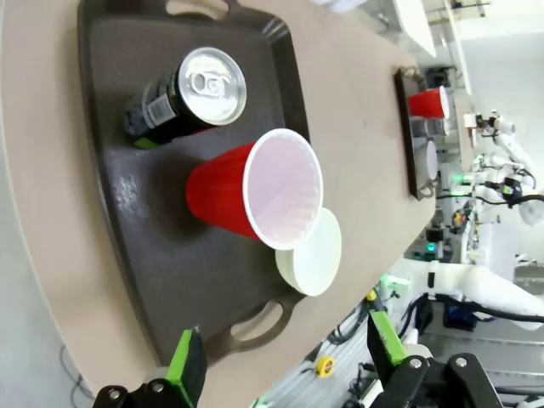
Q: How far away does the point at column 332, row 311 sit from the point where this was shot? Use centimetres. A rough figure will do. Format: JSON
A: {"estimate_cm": 52}
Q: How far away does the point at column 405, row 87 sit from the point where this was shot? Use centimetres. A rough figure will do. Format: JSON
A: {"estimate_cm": 82}
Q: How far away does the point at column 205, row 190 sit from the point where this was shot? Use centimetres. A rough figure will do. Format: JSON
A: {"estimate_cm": 26}
